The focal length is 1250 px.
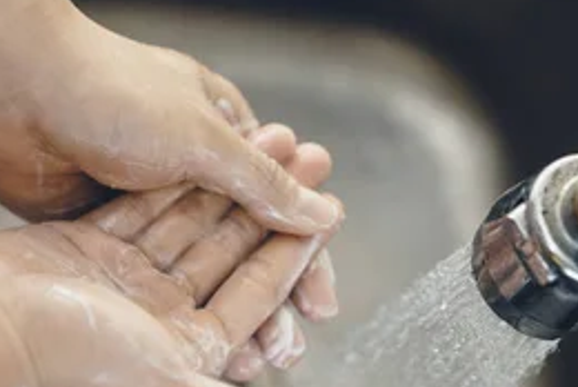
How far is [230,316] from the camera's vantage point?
641mm

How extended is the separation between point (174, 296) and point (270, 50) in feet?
0.90

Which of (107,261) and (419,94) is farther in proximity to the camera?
(419,94)

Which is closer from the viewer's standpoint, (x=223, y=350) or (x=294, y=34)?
(x=223, y=350)

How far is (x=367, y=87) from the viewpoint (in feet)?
2.85

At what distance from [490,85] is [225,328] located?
31 centimetres

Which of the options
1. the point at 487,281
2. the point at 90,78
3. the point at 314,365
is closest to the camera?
the point at 487,281

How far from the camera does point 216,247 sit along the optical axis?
0.66 meters

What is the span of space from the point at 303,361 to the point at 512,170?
7.8 inches

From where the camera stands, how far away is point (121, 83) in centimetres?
61

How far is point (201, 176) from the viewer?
645 mm

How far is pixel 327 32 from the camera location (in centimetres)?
87

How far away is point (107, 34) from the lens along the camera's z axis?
25.0 inches

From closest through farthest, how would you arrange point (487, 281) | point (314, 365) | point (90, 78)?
point (487, 281)
point (90, 78)
point (314, 365)

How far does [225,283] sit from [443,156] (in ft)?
0.84

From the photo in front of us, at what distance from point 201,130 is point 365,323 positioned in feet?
0.74

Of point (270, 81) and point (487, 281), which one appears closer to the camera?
point (487, 281)

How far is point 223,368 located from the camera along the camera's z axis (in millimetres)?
651

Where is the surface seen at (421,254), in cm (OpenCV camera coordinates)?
(9, 4, 83)

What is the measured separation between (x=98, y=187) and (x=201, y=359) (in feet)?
0.39

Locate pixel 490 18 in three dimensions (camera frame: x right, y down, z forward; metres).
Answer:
(0.13, -0.11, 0.85)

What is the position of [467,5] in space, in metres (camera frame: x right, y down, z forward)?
(0.12, -0.12, 0.85)

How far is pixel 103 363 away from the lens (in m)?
0.53
